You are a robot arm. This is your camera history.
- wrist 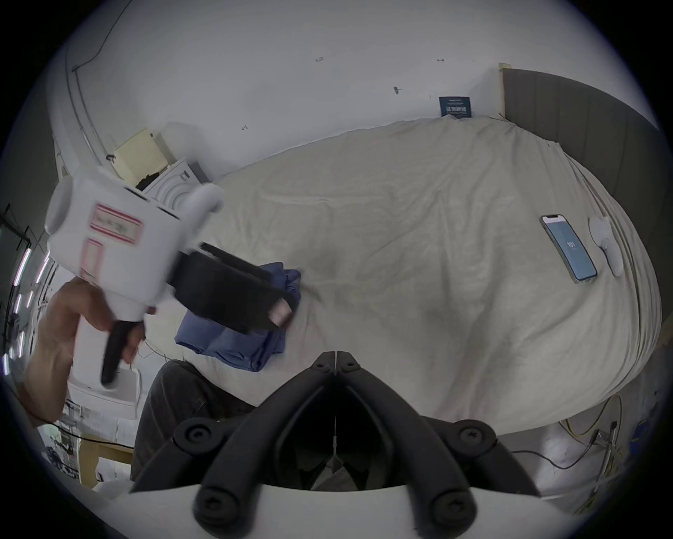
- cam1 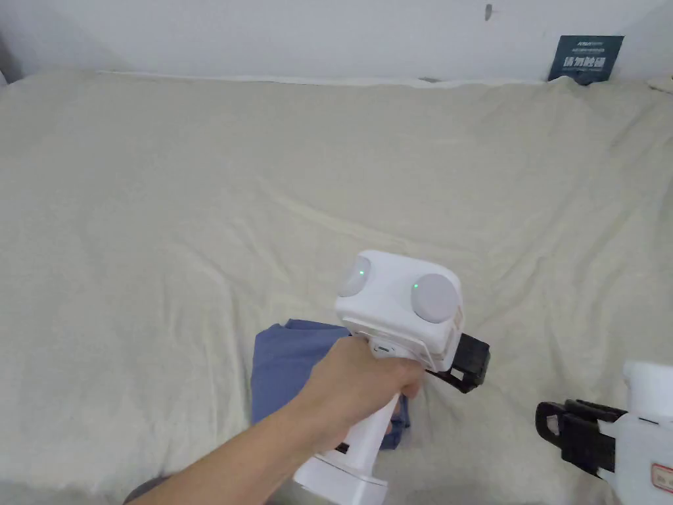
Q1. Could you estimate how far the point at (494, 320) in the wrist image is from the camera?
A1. That's 7.3 inches.

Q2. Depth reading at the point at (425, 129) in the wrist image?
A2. Roughly 23.8 inches.

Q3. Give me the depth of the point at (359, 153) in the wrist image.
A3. Depth: 23.3 inches.

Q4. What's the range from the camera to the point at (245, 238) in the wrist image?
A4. Approximately 18.8 inches.

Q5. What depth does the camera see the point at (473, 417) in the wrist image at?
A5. I'd say 5.3 inches.

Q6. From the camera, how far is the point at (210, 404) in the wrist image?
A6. 10.5 inches from the camera.

